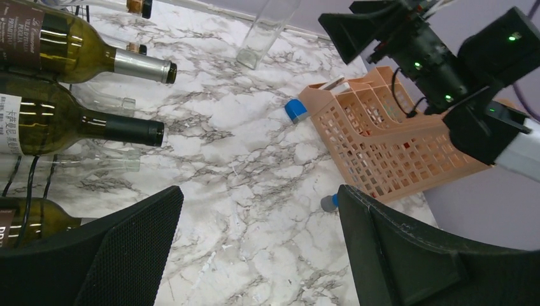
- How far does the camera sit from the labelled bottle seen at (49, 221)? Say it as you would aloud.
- Twenty-nine centimetres.
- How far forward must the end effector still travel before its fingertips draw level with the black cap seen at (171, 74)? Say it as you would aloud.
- Twenty-two centimetres.
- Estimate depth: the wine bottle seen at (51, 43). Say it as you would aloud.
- Twenty-seven centimetres.
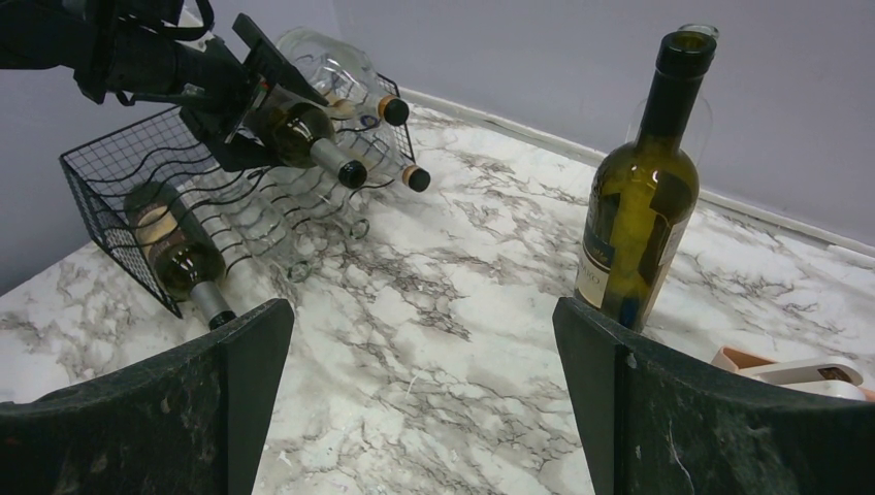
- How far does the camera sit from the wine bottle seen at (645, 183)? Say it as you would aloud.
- Thirty-one centimetres.
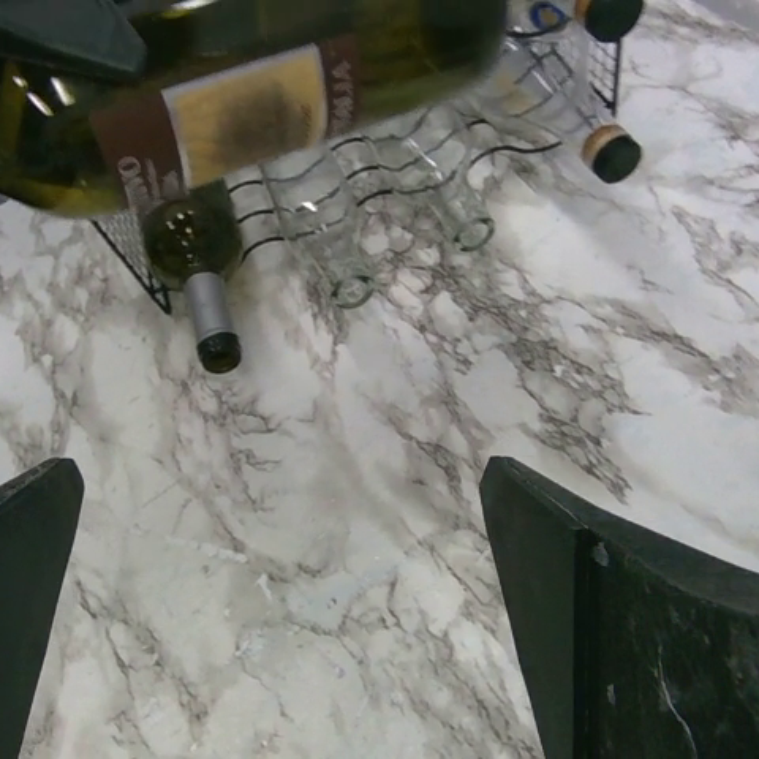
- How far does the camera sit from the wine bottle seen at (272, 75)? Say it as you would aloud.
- Twenty-four centimetres.
